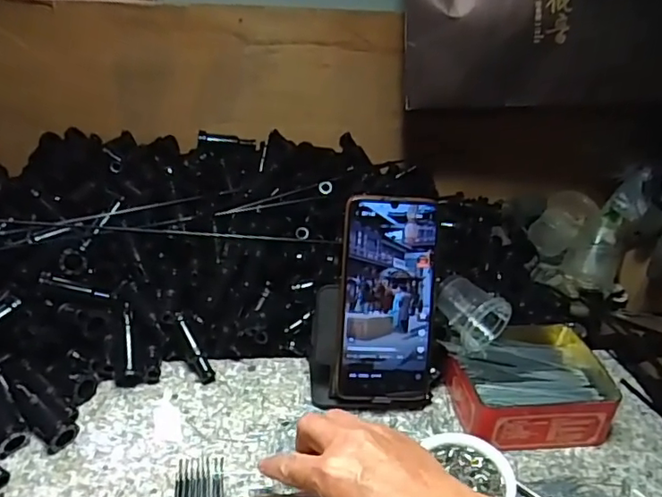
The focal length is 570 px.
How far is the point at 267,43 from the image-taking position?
633 millimetres

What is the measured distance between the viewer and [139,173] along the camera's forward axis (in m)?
0.579

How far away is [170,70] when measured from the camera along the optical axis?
638 mm

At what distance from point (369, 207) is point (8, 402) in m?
0.321

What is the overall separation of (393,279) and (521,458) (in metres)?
0.175

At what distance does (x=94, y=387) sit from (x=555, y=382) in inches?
15.64

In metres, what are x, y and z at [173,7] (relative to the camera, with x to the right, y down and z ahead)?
(-0.167, -0.257, 0.608)

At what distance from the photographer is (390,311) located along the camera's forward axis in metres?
0.470

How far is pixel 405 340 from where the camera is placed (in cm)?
47.4

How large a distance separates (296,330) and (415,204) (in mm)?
170

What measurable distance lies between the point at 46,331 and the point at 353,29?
17.48 inches

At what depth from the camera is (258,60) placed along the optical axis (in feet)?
2.097

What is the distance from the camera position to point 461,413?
493 millimetres

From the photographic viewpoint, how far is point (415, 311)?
1.549 ft

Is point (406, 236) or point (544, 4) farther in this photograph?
point (544, 4)

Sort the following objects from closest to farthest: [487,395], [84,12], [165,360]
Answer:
[487,395] → [165,360] → [84,12]

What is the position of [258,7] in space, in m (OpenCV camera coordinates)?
(-0.078, -0.262, 0.620)

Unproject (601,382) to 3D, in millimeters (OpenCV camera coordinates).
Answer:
(231, 114, 486)

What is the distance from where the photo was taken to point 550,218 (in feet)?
2.309

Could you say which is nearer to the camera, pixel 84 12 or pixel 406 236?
pixel 406 236

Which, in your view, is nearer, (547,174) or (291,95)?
(291,95)

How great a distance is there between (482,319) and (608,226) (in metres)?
0.303

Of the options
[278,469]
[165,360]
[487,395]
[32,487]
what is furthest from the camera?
[165,360]
